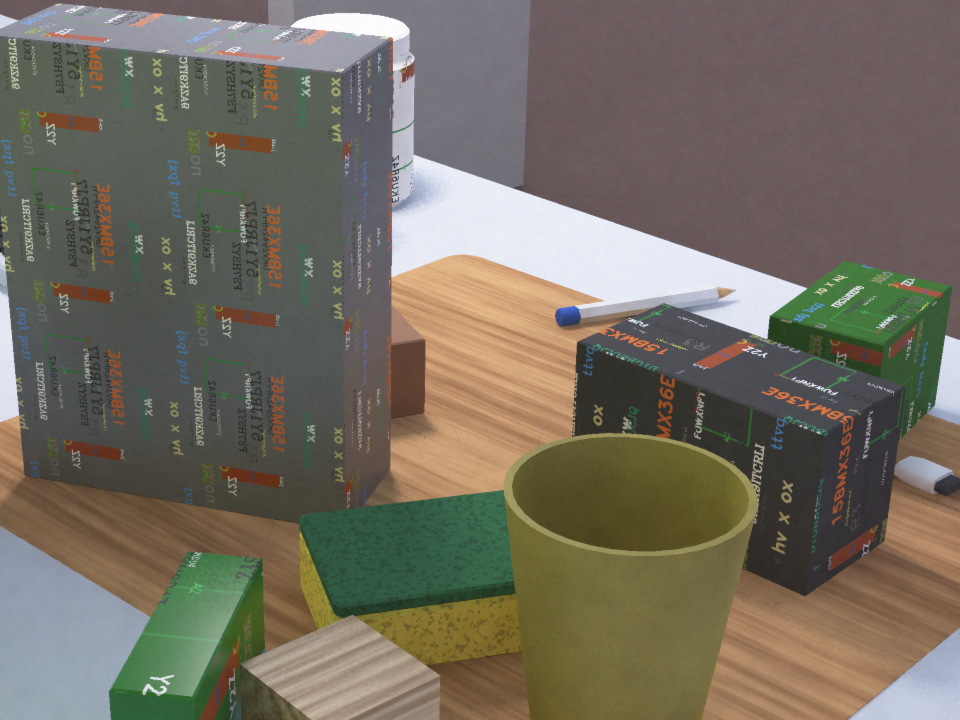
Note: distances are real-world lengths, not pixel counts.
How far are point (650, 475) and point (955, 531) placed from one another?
0.207 meters

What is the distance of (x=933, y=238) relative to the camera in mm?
3164

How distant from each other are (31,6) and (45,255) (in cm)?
401.4

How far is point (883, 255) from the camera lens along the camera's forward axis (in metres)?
3.079

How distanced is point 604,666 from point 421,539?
12.9 centimetres

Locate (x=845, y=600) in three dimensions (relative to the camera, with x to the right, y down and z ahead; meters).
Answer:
(0.152, 0.100, 0.735)

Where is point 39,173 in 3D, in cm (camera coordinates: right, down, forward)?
(-18.6, -7.9, 74.7)

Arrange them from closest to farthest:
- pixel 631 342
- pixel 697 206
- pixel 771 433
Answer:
pixel 771 433
pixel 631 342
pixel 697 206

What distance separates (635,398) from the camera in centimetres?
76.9

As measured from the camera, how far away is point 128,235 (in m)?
0.746

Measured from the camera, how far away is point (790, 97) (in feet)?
13.034

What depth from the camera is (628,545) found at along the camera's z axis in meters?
0.661

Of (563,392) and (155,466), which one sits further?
(563,392)

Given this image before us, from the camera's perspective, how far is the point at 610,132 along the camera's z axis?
369.5cm

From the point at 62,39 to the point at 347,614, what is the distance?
0.265 meters

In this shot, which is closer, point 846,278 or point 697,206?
point 846,278

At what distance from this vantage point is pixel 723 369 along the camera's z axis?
0.758 m

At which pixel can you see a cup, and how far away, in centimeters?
(623,602), 58.2 centimeters

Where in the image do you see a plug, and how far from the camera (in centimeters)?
[927, 476], 81.9 centimeters
